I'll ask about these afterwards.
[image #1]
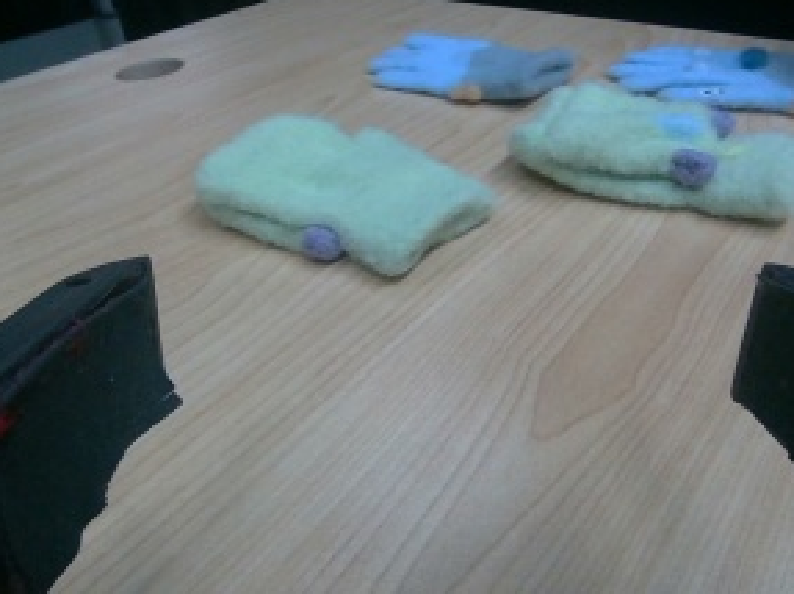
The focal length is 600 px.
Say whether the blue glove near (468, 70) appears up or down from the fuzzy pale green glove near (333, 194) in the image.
Up

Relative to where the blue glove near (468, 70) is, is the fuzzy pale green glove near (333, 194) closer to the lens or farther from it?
Closer

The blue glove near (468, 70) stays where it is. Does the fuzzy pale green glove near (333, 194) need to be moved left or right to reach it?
Right

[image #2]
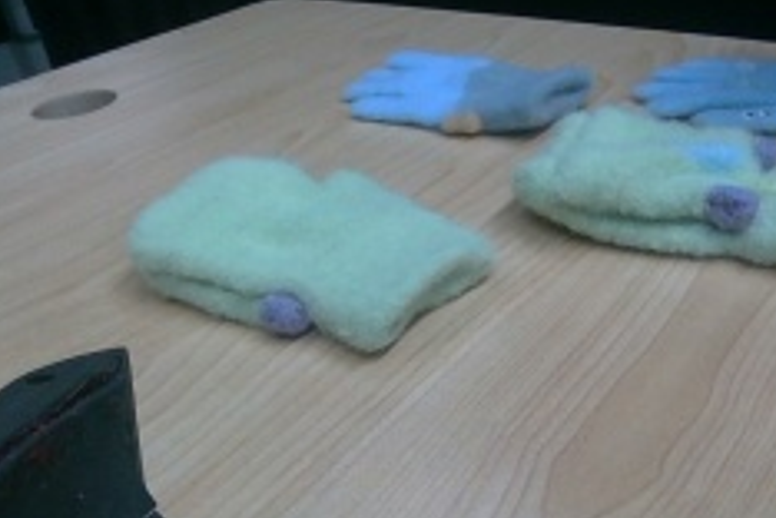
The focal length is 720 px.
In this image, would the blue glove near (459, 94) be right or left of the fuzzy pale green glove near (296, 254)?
Right

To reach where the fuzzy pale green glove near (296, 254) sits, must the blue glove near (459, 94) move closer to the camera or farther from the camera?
Closer

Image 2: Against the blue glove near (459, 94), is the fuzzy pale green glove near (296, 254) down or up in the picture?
Down

